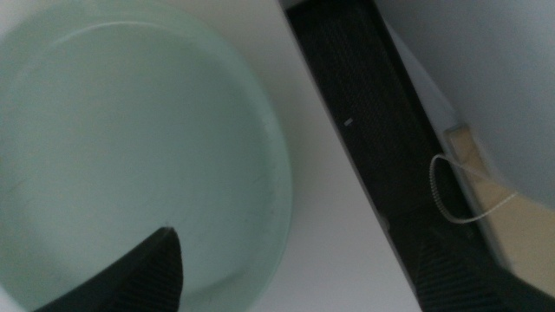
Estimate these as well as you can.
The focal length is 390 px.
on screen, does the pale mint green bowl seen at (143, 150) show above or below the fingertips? Above.
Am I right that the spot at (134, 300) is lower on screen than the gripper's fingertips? Yes.
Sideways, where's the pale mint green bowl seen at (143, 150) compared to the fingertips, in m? Left by 0.084 m.
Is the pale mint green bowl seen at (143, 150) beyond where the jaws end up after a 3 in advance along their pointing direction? Yes.
